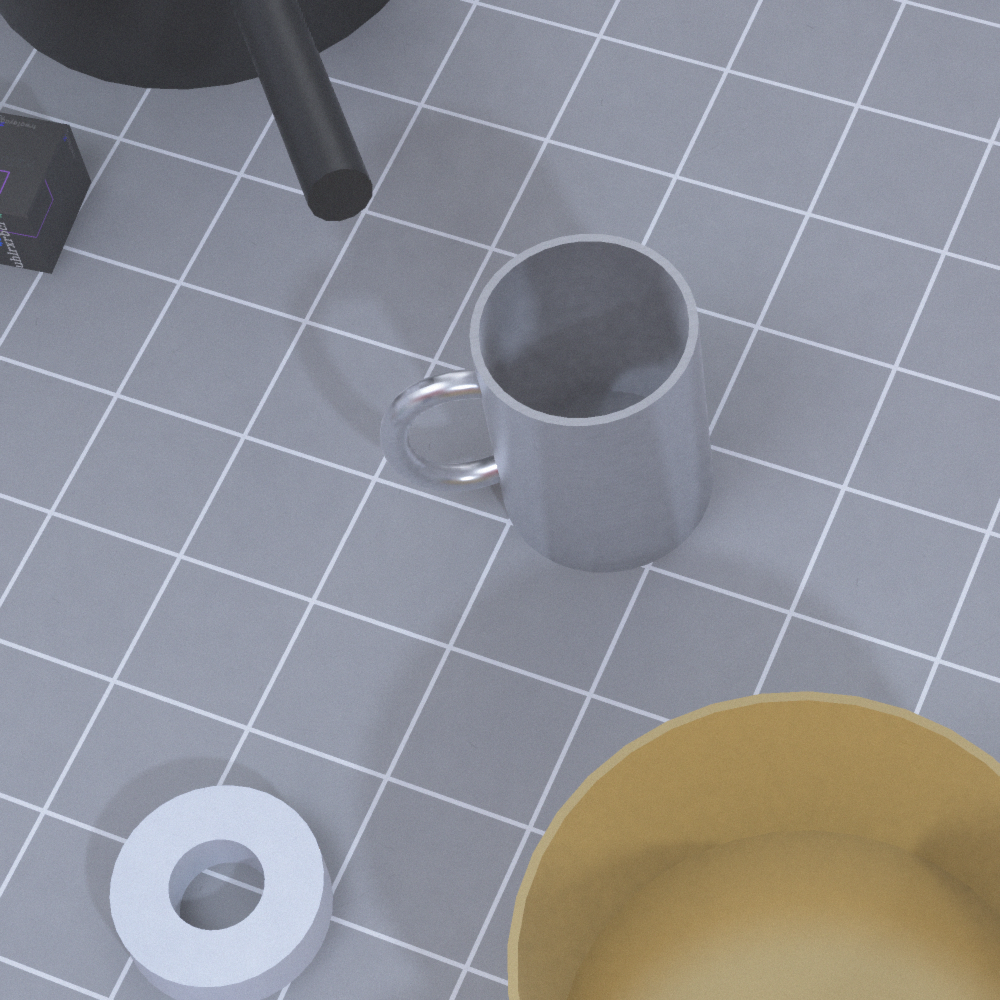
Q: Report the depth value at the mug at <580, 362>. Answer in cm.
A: 106.7 centimeters.
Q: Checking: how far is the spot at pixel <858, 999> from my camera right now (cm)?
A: 96.0 centimeters.
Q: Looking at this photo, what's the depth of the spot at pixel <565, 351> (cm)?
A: 105.8 centimeters.
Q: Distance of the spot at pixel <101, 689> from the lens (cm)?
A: 105.1 centimeters.
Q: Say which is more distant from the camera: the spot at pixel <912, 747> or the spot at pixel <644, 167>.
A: The spot at pixel <644, 167>.
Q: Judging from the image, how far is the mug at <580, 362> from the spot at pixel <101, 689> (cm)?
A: 20.3 centimeters.
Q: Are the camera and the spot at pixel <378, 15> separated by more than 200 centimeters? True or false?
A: False.
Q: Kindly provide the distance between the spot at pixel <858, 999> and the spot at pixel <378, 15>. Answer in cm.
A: 44.7 centimeters.
